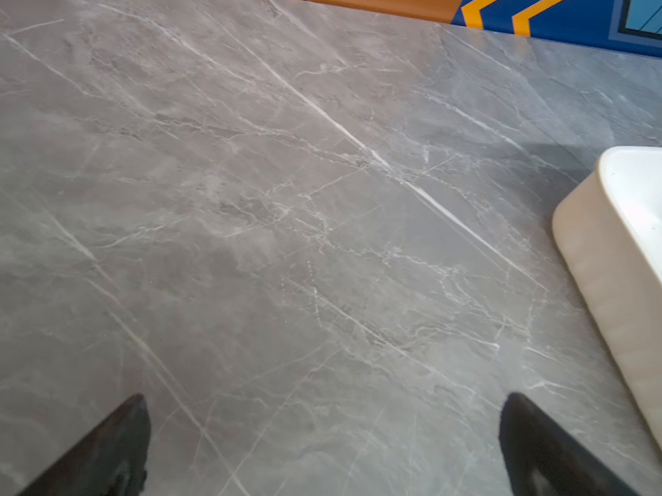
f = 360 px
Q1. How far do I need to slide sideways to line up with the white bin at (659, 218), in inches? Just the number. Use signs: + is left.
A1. -12.4

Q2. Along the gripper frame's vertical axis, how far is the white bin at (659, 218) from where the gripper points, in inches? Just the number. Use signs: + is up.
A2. -2.9

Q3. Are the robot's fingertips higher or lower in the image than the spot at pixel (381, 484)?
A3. higher

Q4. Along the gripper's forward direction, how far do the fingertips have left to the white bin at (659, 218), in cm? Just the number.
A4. 23.9

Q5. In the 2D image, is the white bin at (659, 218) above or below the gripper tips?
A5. above

